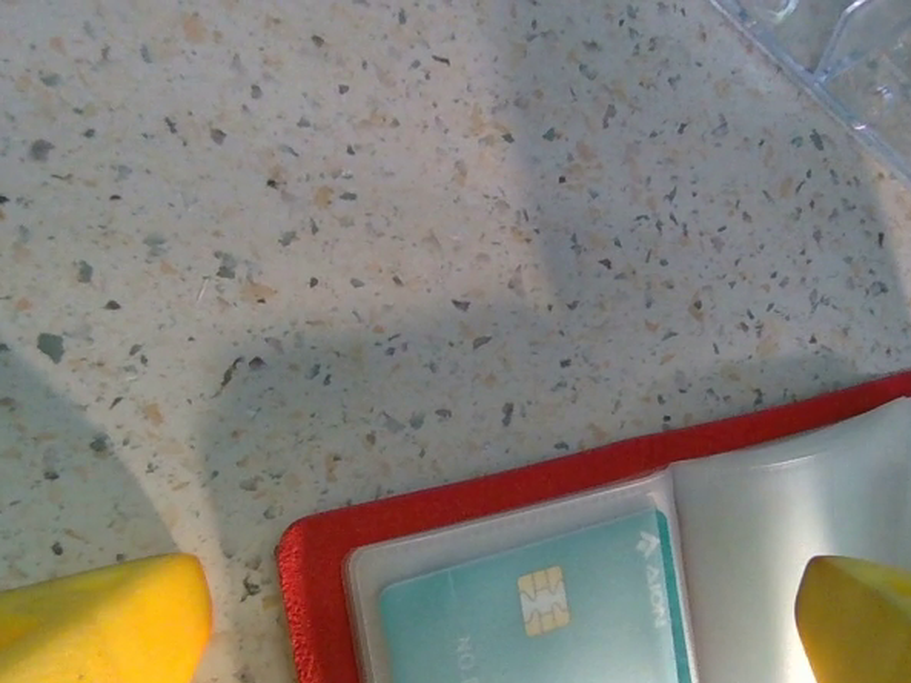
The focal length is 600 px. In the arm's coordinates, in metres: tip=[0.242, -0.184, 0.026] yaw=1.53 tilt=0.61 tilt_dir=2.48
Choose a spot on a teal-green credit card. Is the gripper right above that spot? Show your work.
Teal-green credit card: at (550, 637)
Spot straight below the gripper: (483, 573)
Gap right in the picture: about 0.013 m
Gap up in the picture: about -0.012 m
Picture right, in the arm's axes = (cos(yaw), sin(yaw)) = (cos(1.53), sin(1.53)) = (0.041, 0.999)
Picture up, in the arm's axes = (-sin(yaw), cos(yaw)) = (-0.999, 0.041)
Move = gap right * picture right + gap up * picture up = 0.013 * (0.041, 0.999) + (-0.012) * (-0.999, 0.041) = (0.013, 0.012) m
Target = tip + move = (0.242, -0.184) + (0.013, 0.012) = (0.255, -0.172) m
Distance to move = sqrt(0.013^2 + 0.012^2) = 0.018 m
Lined up (within 0.02 m)? 0.018 < 0.02, so yes
